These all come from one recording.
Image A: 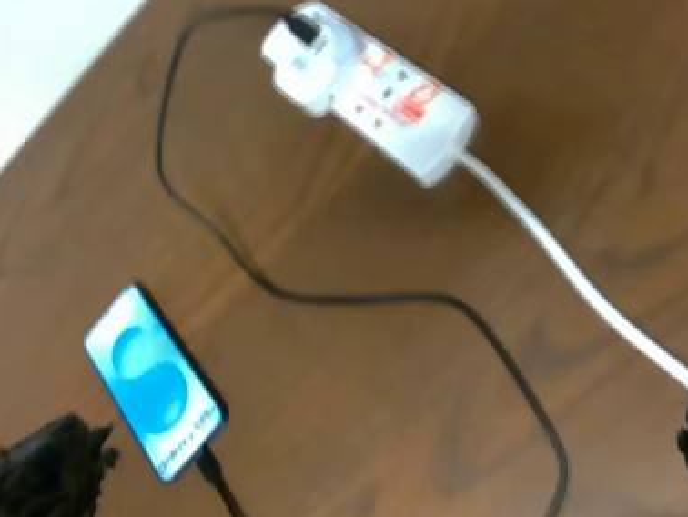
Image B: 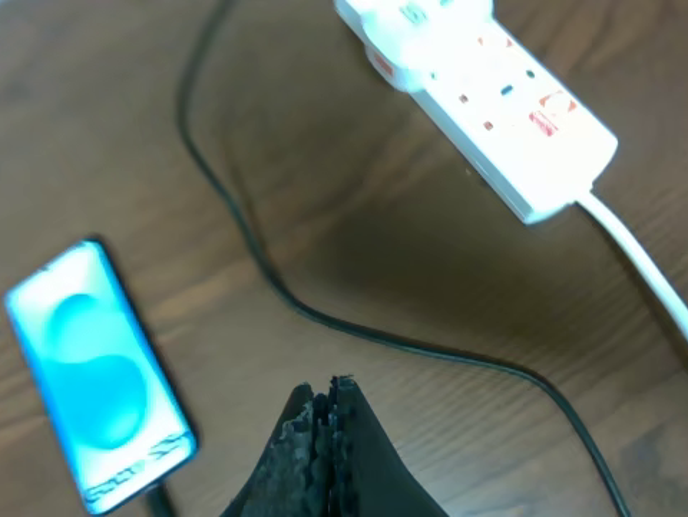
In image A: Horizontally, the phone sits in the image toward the left.
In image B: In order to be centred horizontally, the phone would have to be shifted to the right.
